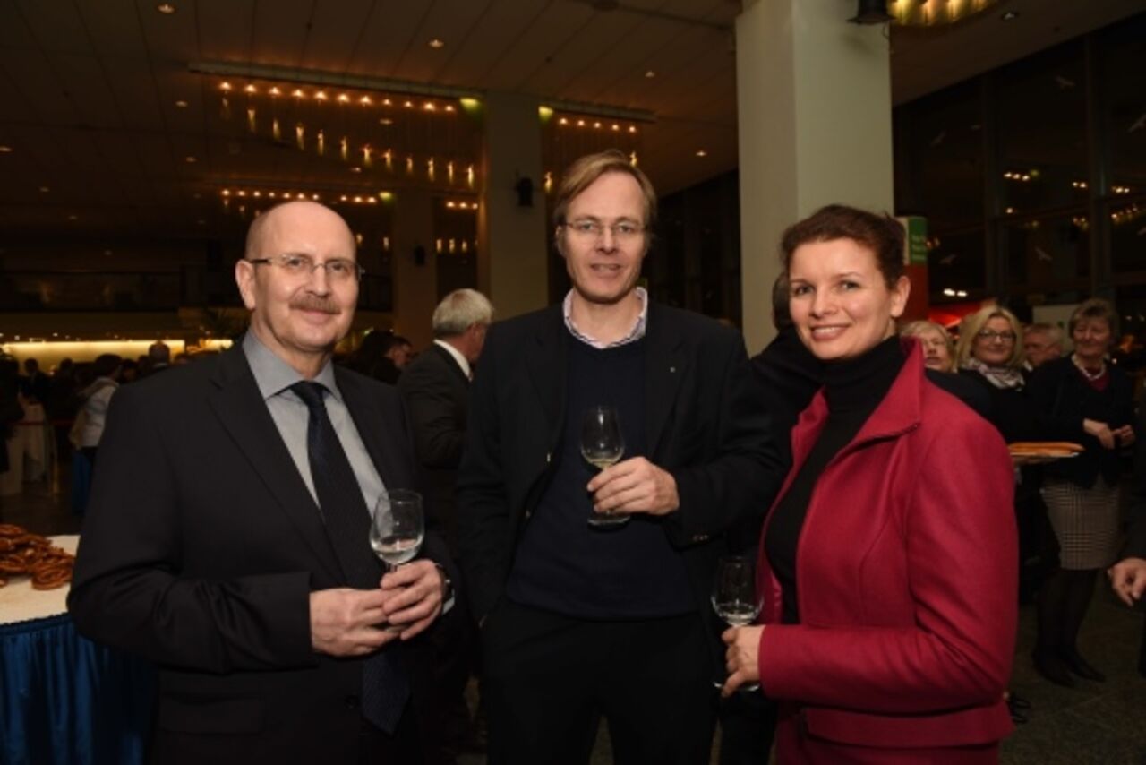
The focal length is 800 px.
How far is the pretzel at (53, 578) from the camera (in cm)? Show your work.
Endpoints: (30, 578), (71, 577)
True size: about 12.4 cm
Size in the image = sqrt((71 - 30)^2 + (578 - 577)^2) = 41 px
Distance = focal length * true size / size in the image = 800 * 12.4 / 41 = 242.0 cm
